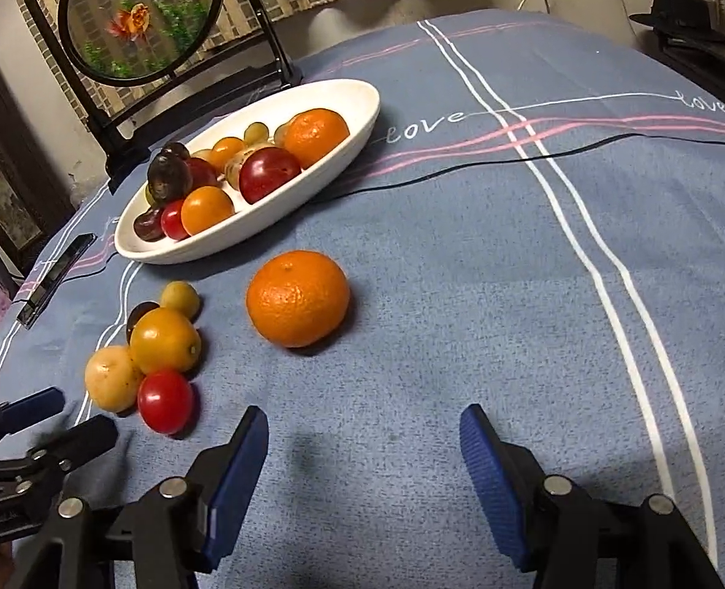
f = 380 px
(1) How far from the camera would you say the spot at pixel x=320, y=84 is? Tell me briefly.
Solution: 0.339 meters, roughly.
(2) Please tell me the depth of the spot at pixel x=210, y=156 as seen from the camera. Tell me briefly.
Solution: Roughly 0.305 meters.
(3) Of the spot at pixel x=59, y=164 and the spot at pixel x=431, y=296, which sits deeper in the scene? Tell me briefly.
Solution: Looks like the spot at pixel x=59, y=164.
